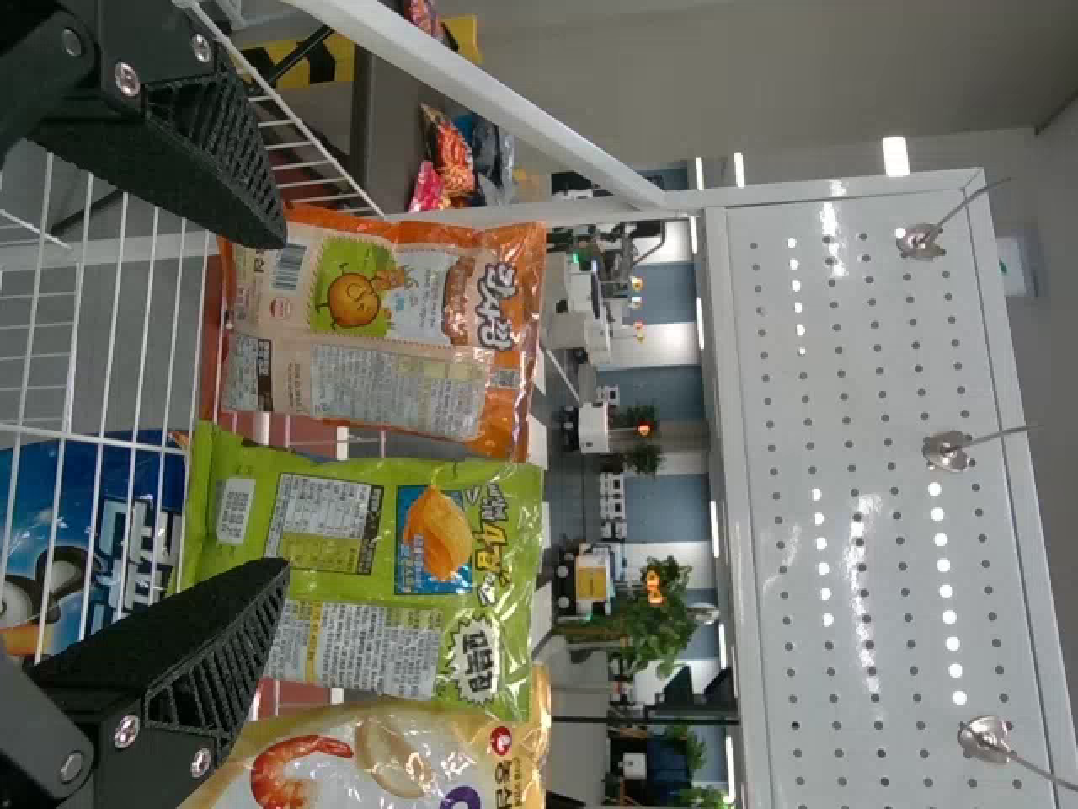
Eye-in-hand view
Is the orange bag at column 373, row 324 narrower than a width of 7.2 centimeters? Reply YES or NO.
NO
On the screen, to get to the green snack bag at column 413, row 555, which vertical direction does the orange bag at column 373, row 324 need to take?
Down
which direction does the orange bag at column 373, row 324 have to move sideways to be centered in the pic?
Right
